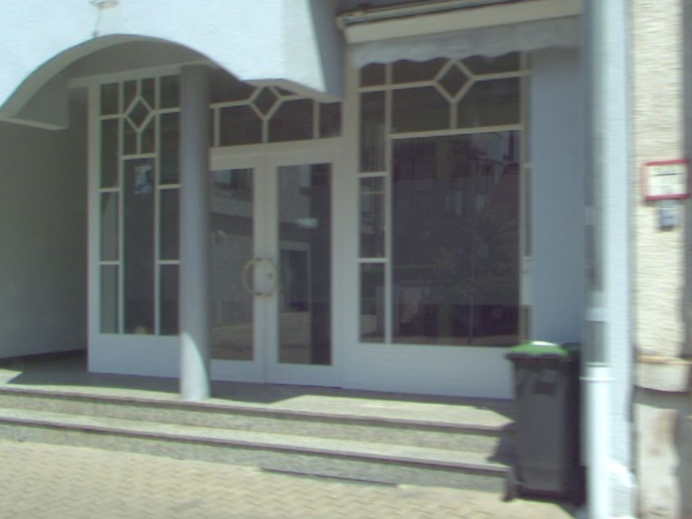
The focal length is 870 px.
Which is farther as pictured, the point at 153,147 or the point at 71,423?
the point at 153,147

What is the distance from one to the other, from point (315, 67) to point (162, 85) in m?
3.14

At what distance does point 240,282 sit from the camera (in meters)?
8.17

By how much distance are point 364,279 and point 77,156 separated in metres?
4.84

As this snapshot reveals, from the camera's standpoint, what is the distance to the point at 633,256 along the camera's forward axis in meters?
4.68

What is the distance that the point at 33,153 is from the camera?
10103 mm

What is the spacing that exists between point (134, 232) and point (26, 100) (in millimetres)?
2103

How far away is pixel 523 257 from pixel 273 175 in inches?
98.5

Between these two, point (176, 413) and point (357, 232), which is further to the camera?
point (357, 232)

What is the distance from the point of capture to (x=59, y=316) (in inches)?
410

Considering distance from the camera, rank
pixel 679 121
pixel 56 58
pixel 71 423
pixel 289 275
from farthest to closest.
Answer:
pixel 289 275 > pixel 71 423 > pixel 56 58 > pixel 679 121

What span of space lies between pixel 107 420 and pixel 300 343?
183 inches

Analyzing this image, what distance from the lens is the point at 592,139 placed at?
4.69 m

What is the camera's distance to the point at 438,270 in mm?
7068

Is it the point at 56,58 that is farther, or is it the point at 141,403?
the point at 141,403

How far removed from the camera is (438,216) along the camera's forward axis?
23.3 ft

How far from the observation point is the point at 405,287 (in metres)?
7.26

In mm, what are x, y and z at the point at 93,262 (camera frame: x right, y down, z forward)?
(-2545, 31, 9003)

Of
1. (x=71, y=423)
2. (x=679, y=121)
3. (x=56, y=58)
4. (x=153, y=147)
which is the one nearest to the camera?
(x=679, y=121)

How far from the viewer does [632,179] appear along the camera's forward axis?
15.4 feet

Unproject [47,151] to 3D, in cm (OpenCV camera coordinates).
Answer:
(-341, -119, 1027)

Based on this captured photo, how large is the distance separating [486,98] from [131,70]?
4.41 metres

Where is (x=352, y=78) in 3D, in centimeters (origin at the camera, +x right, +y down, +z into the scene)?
(7, -150, 753)
